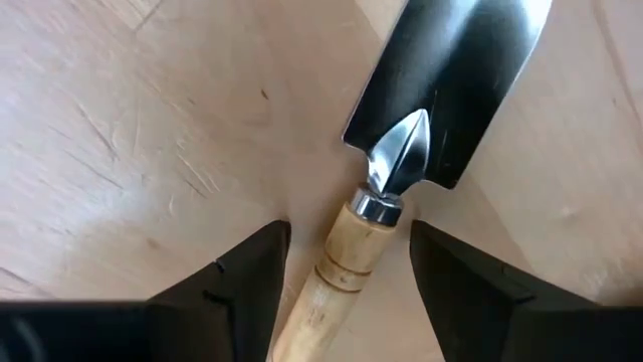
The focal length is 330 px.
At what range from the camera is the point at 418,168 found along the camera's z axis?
8.6 cm

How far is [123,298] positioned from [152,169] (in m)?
0.051

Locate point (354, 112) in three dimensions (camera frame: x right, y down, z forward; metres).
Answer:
(0.008, -0.017, 0.081)

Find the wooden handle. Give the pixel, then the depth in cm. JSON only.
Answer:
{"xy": [337, 282], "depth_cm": 9.4}

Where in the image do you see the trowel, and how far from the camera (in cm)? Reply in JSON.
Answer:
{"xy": [441, 91], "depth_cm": 7.8}

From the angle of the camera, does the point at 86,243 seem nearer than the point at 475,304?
No

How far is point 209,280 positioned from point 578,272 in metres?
0.121

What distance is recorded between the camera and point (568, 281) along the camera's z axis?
0.372 feet

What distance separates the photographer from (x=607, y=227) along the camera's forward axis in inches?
4.07

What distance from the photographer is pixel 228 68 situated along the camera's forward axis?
0.249 ft

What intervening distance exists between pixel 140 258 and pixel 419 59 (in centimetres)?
9.7

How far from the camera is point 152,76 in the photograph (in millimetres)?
76

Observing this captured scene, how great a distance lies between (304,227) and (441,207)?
41 millimetres

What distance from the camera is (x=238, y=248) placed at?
8.1cm

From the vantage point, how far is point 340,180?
89 millimetres

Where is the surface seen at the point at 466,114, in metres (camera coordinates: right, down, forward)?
(0.037, -0.016, 0.081)

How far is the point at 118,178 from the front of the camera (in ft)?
0.285
